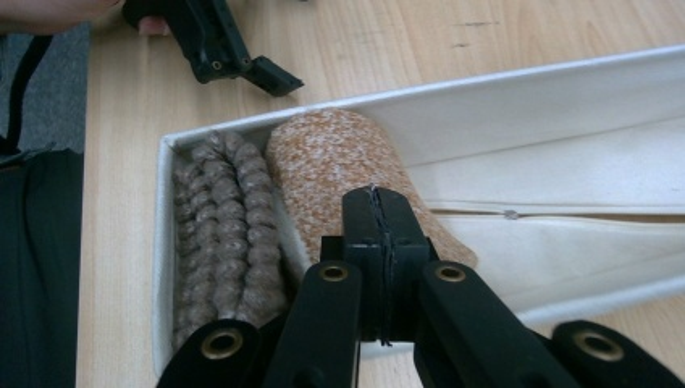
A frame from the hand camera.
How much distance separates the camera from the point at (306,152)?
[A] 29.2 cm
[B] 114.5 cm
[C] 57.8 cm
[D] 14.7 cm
D
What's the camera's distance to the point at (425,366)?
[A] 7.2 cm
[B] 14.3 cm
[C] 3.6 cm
A
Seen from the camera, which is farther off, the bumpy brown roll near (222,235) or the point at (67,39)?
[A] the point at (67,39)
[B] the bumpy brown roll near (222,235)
A
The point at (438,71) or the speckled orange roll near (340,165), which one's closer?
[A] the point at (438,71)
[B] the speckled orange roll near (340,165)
B
